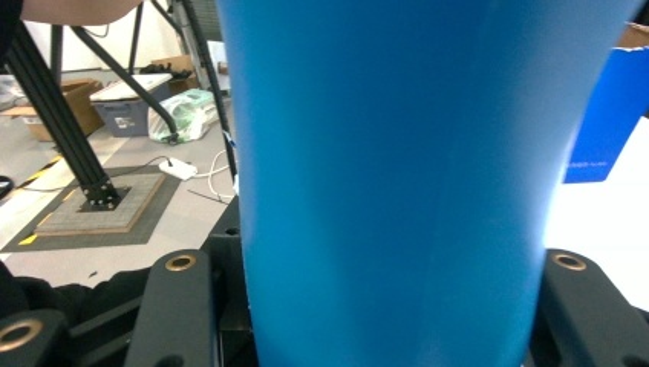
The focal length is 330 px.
- Which of the point at (x=184, y=198) and the point at (x=121, y=173) is at the greater distance from the camera?
= point at (x=121, y=173)
- Distance from camera to the blue wall seen at (x=398, y=184): does it exceed 8.9 centimeters?
= No
- Determine whether the point at (x=115, y=191) or the point at (x=461, y=84) is closer to the camera.
= point at (x=461, y=84)
- Find the depth of the point at (x=153, y=35). Answer in cm. Leave out the unit.
= 367
- how far away is the point at (x=192, y=121) from the camera in this shot
Answer in cm. Leave out the unit.
= 250
- What's the 3D distance the blue wall seen at (x=398, y=184) to the point at (x=192, y=121), in cm? Leave out the unit.
= 269
